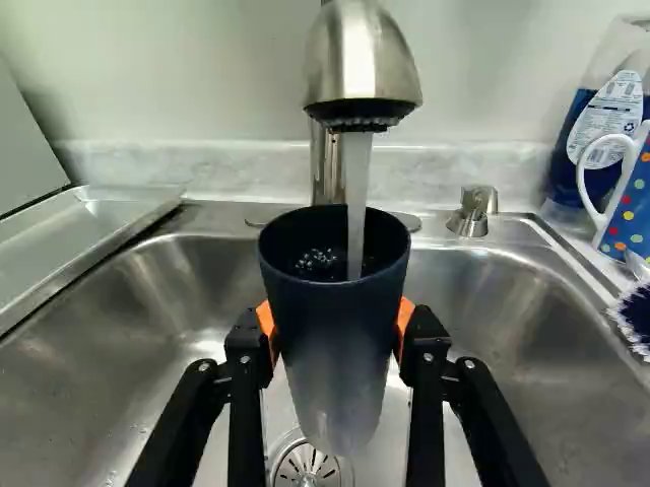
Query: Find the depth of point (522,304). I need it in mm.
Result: 298 millimeters
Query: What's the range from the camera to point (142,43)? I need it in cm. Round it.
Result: 35 centimeters
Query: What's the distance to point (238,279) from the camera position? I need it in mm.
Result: 376 millimeters
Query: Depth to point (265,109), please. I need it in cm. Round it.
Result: 38 centimeters
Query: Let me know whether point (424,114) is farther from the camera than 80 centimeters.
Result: no
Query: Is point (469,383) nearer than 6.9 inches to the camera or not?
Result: yes
